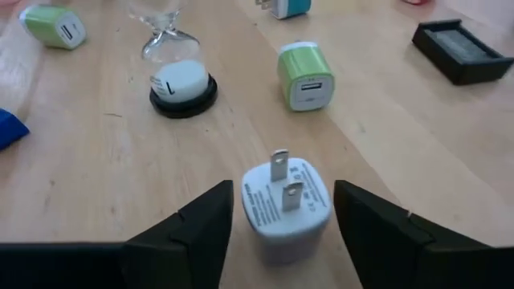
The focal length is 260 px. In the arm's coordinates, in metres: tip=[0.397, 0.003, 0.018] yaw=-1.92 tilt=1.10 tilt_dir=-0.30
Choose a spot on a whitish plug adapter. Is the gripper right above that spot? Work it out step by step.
Whitish plug adapter: pixel (286, 200)
Going straight down, the gripper lands at: (283, 189)
Offset right in the image ≈ 0.001 m
Offset up in the image ≈ -0.017 m
Image right, in the arm's axes = (cos(yaw), sin(yaw)) = (cos(-1.92), sin(-1.92)) = (-0.342, -0.940)
Image up, in the arm's axes = (-sin(yaw), cos(yaw)) = (0.940, -0.342)
Move = offset right * image right + offset up * image up = 0.001 * (-0.342, -0.940) + (-0.017) * (0.940, -0.342) = (-0.016, 0.005) m
New position = tip + move = (0.397, 0.003) + (-0.016, 0.005) = (0.381, 0.008) m
Distance to move = sqrt((-0.016)^2 + 0.005^2) = 0.017 m
Lined up (within 0.02 m)? 0.017 < 0.02, so yes
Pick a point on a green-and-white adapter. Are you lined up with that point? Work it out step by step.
Green-and-white adapter: pixel (305, 76)
Going straight down, the gripper lands at: (283, 189)
Offset right in the image ≈ 0.017 m
Offset up in the image ≈ 0.069 m
Image right, in the arm's axes = (cos(yaw), sin(yaw)) = (cos(-1.92), sin(-1.92)) = (-0.342, -0.940)
Image up, in the arm's axes = (-sin(yaw), cos(yaw)) = (0.940, -0.342)
Move = offset right * image right + offset up * image up = 0.017 * (-0.342, -0.940) + 0.069 * (0.940, -0.342) = (0.059, -0.040) m
New position = tip + move = (0.397, 0.003) + (0.059, -0.040) = (0.456, -0.037) m
Distance to move = sqrt(0.059^2 + (-0.040)^2) = 0.071 m
Lined up (within 0.02 m)? 0.071 >= 0.02, so no
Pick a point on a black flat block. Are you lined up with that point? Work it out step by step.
Black flat block: pixel (461, 52)
Going straight down, the gripper lands at: (283, 189)
Offset right in the image ≈ 0.135 m
Offset up in the image ≈ 0.114 m
Image right, in the arm's axes = (cos(yaw), sin(yaw)) = (cos(-1.92), sin(-1.92)) = (-0.342, -0.940)
Image up, in the arm's axes = (-sin(yaw), cos(yaw)) = (0.940, -0.342)
Move = offset right * image right + offset up * image up = 0.135 * (-0.342, -0.940) + 0.114 * (0.940, -0.342) = (0.061, -0.166) m
New position = tip + move = (0.397, 0.003) + (0.061, -0.166) = (0.458, -0.163) m
Distance to move = sqrt(0.061^2 + (-0.166)^2) = 0.177 m
Lined up (within 0.02 m)? 0.177 >= 0.02, so no
